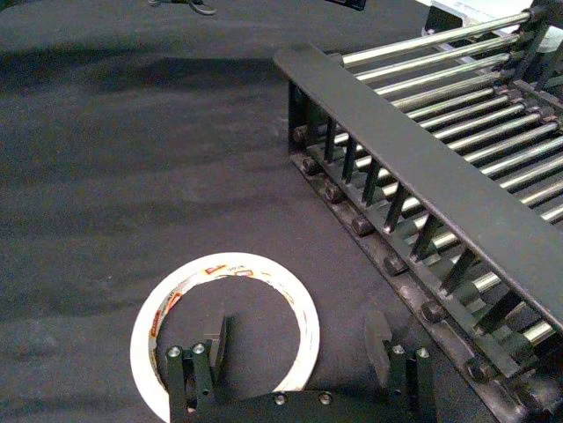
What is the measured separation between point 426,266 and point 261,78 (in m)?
0.275

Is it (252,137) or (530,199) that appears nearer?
(530,199)

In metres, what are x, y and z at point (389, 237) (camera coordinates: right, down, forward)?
(0.060, 0.012, 0.196)

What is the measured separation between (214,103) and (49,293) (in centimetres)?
21.9

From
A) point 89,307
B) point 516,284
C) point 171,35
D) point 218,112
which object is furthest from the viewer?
point 171,35

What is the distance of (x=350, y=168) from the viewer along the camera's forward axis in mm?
219

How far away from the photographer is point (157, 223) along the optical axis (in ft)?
0.770

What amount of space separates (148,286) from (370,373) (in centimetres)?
13.1

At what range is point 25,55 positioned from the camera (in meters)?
0.424

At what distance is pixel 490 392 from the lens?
156 mm

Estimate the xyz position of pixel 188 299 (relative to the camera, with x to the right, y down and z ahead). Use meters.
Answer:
(-0.054, 0.047, 0.196)

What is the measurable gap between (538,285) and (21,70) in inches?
20.23

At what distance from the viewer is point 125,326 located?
185 millimetres

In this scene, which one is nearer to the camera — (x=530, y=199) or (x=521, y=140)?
(x=530, y=199)

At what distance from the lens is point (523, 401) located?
0.136 m

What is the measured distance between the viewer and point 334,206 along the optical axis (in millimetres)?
236

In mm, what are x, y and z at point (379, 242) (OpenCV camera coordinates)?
(59, 16, 212)

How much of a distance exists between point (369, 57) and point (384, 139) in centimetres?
11.1

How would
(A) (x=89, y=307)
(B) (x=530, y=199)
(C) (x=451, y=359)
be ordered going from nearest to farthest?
1. (C) (x=451, y=359)
2. (A) (x=89, y=307)
3. (B) (x=530, y=199)

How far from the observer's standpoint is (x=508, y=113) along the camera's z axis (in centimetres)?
29.5

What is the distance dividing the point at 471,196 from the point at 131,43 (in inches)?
18.38

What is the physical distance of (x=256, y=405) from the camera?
118 millimetres

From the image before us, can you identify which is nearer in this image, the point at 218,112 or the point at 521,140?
the point at 521,140
